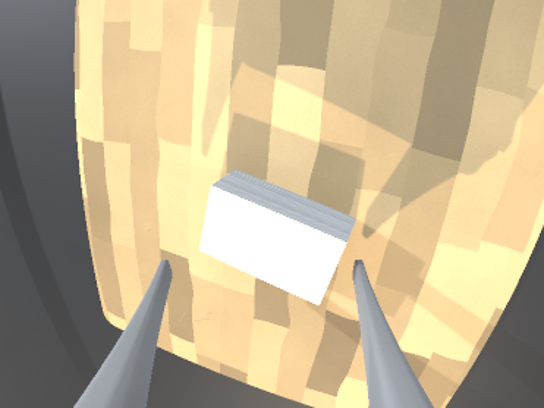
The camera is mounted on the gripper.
The remaining forward travel before the fingers are even with the spot at (254, 206) is 1.0 cm.
The gap between the jaw tips and the block seen at (274, 234) is about 1.6 cm.
The TCP must translate sideways to align with the spot at (254, 206), by 0.2 cm left.
The approach depth from the fingertips to the spot at (81, 106) is about 7.8 cm.
The estimated depth of the spot at (118, 79) from the camera is 16.3 cm.
The horizontal offset in the image from the tool tip to the spot at (118, 79) is 7.4 cm left.
The left/right displacement of the spot at (81, 106) relative to the tool tip is 10.4 cm left.
